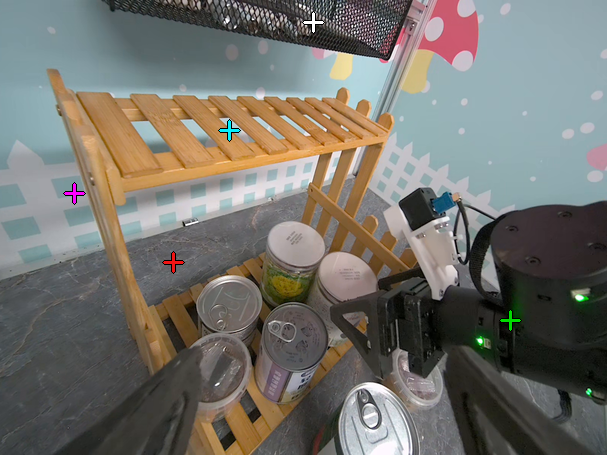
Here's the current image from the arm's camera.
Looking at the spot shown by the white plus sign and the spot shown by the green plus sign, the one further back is the spot shown by the white plus sign.
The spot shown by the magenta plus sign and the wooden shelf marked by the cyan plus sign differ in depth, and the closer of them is the wooden shelf marked by the cyan plus sign.
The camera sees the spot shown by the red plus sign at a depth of 44.2 cm.
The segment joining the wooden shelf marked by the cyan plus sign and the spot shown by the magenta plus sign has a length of 34.2 cm.
